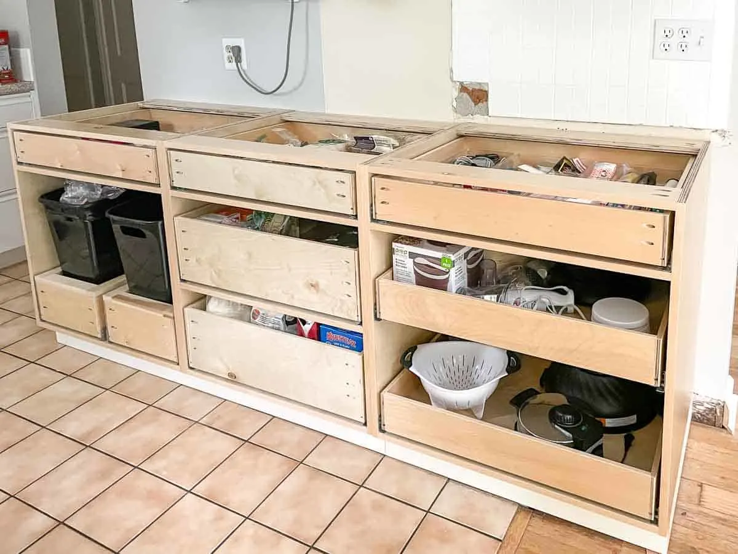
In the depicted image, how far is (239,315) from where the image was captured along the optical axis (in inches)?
91.5

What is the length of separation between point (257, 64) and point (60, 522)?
1631 millimetres

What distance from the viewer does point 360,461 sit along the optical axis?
6.74 ft

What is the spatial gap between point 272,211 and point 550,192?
31.2 inches

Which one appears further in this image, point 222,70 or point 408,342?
point 222,70

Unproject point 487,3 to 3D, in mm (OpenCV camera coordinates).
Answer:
(333, -768, 2107)

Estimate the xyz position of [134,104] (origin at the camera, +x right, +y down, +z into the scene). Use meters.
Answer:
(-0.91, -0.67, 2.91)

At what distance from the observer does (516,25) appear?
6.81 ft

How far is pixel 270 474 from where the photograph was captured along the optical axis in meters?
2.01

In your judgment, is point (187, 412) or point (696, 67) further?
point (187, 412)

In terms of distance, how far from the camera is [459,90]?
2.24 meters

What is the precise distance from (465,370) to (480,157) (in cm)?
59

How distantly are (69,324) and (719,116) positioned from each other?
7.15 ft

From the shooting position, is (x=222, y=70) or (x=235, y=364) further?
(x=222, y=70)

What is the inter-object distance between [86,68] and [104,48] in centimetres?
18

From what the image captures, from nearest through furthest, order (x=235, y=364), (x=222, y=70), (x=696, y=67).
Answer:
(x=696, y=67) < (x=235, y=364) < (x=222, y=70)

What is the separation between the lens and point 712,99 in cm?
188

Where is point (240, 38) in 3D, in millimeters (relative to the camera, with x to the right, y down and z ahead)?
(-458, -851, 2678)

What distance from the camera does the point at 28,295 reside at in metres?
3.26

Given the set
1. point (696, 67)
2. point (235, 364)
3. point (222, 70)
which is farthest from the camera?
point (222, 70)

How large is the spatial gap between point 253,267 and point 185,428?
533 mm

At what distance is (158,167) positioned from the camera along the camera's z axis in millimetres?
2234

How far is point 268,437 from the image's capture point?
2.18 m
